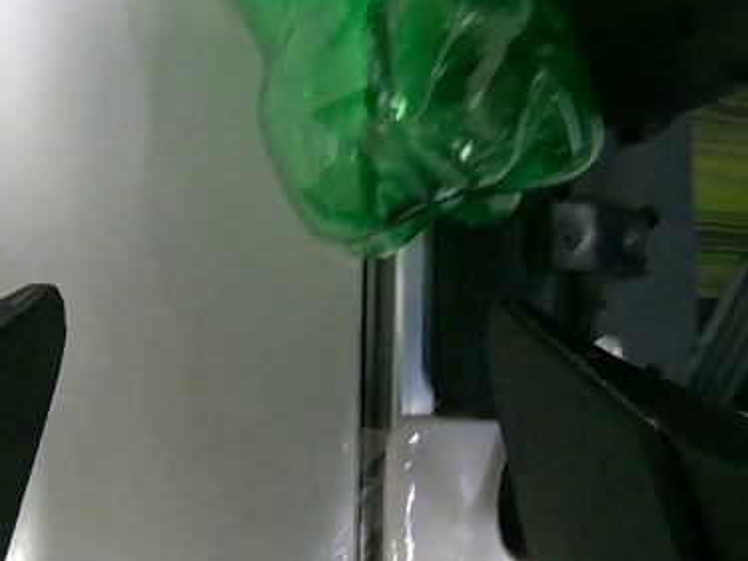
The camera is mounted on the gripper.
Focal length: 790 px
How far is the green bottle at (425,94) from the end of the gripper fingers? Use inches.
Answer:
2.0
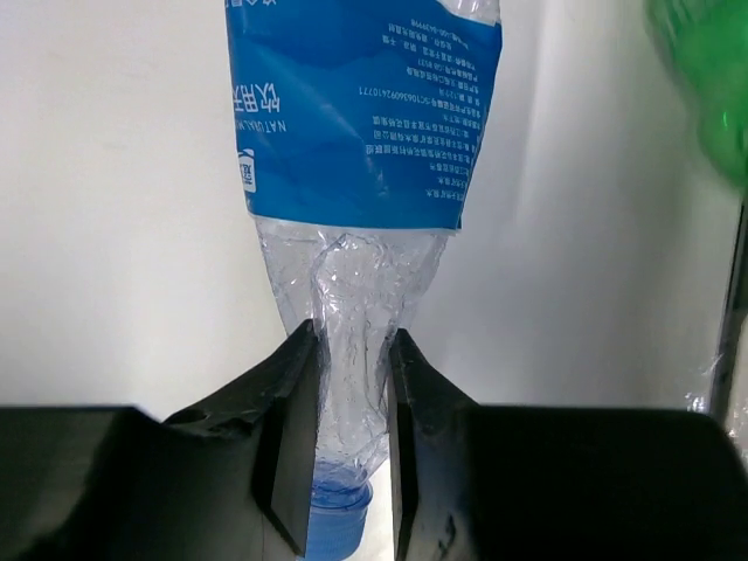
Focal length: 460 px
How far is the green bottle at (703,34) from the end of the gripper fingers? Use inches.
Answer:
8.1
